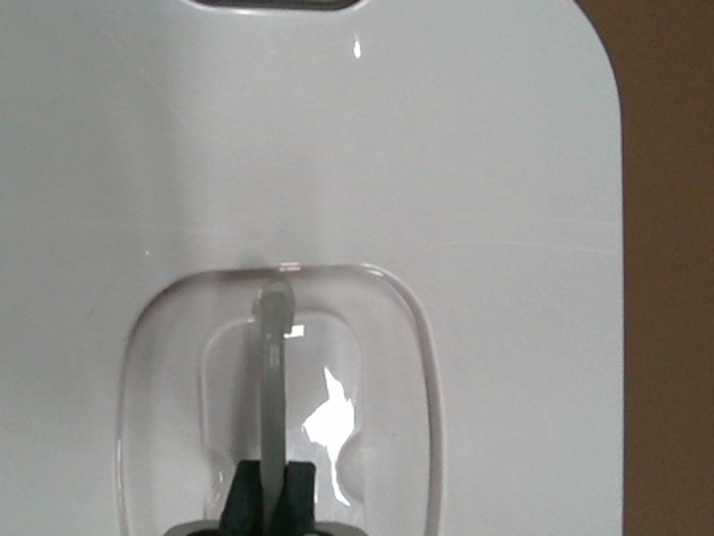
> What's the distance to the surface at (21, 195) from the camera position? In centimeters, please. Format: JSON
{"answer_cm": 16.4}
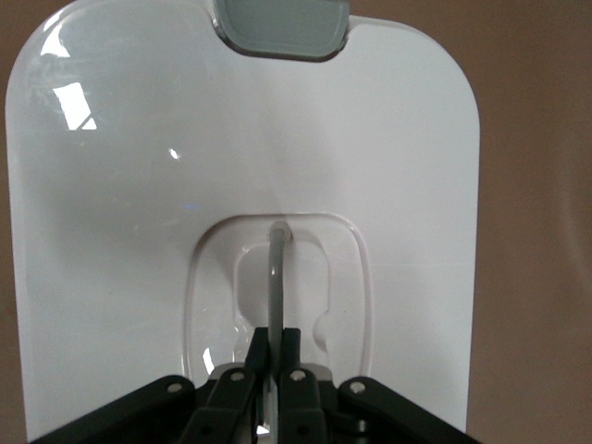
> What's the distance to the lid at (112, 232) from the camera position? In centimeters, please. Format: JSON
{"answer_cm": 16.9}
